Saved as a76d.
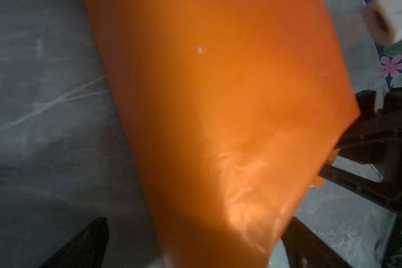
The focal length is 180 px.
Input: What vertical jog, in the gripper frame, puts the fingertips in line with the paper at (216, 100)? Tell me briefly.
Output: 6.9 centimetres up in the tool frame.
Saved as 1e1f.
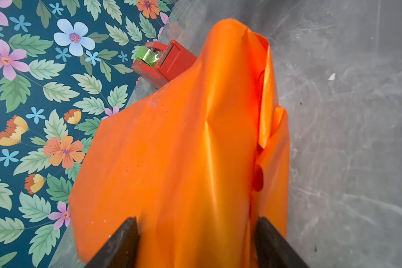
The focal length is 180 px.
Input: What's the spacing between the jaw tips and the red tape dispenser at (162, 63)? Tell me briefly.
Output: That's about 20.1 centimetres.
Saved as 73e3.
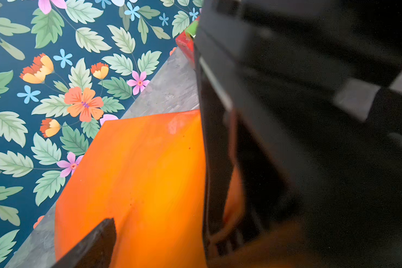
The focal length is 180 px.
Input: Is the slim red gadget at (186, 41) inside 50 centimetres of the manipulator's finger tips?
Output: Yes.
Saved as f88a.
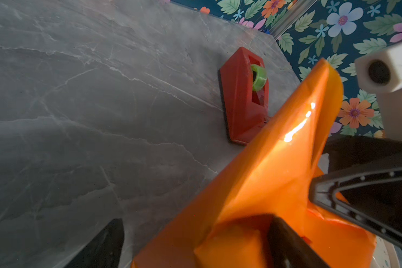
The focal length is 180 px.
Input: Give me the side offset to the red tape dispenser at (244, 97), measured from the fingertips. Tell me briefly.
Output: About 7.7 centimetres to the right, I think.
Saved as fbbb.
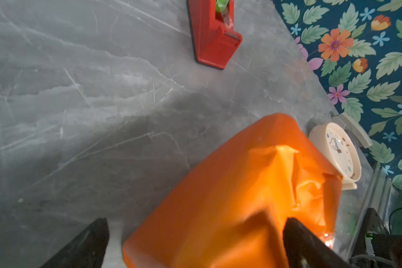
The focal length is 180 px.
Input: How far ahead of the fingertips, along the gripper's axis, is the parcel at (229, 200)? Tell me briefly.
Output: About 1.3 centimetres along the axis.
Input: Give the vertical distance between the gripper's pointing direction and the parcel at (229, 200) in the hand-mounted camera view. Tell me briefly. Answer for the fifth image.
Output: That's 0.6 centimetres up, gripper frame.
